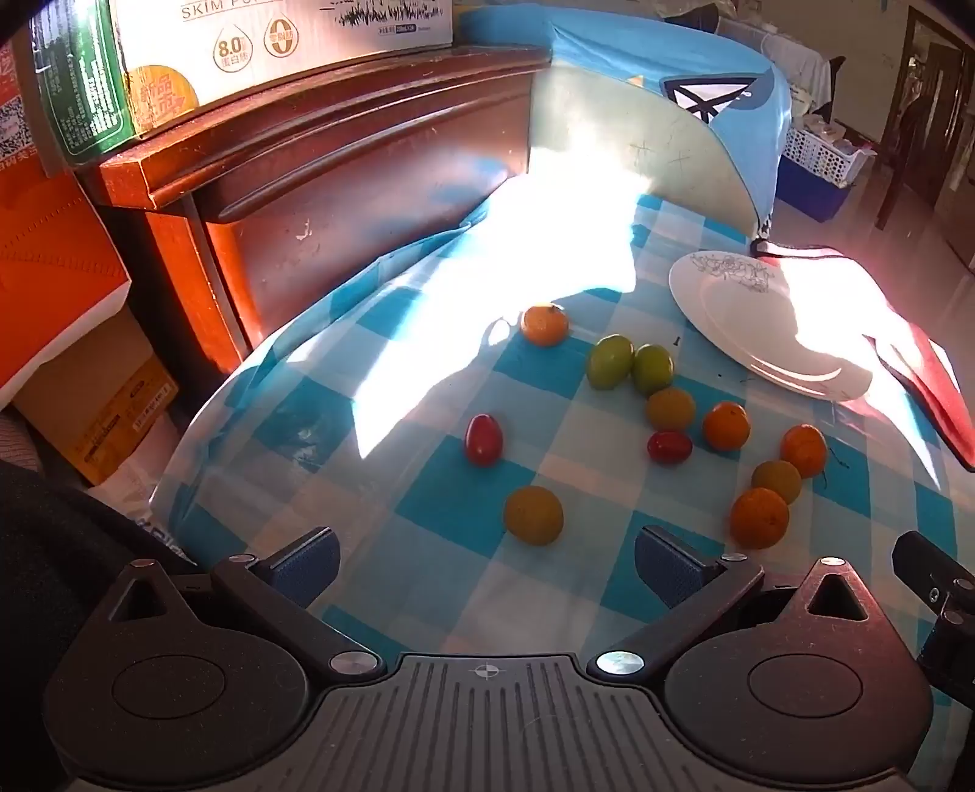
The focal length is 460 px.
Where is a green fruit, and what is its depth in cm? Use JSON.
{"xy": [610, 359], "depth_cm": 26.6}
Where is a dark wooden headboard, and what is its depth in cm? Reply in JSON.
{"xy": [238, 215], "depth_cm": 21.1}
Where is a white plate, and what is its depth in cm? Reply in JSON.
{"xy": [783, 336], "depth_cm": 32.3}
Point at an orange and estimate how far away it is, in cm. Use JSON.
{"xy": [760, 512], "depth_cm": 19.7}
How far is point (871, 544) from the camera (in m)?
0.206
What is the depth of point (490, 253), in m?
0.392
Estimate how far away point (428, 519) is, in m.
0.225
